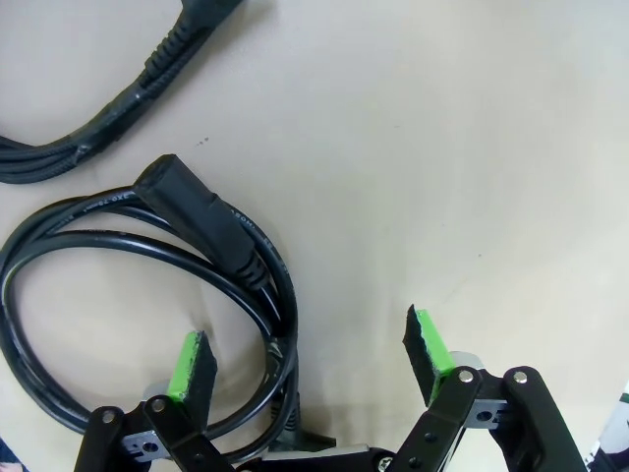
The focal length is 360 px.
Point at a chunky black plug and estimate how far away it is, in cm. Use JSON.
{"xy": [169, 187], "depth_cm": 9.9}
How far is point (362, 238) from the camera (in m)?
0.15
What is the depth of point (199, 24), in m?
0.09
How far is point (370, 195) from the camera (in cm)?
14.6
